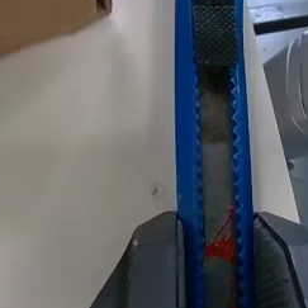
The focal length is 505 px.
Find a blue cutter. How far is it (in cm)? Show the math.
Position in the image: (212, 145)
Opposite edges: (177, 165), (252, 162)
Apparent size = sqrt((252 - 177)^2 + (165 - 162)^2) = 75 px
Physical size ≈ 1.5 cm
Distance = focal length * physical size / apparent size = 505 * 1.5 / 75 = 10.1 cm
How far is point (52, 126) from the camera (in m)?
0.12
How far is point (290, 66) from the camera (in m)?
0.36
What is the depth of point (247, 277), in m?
0.09
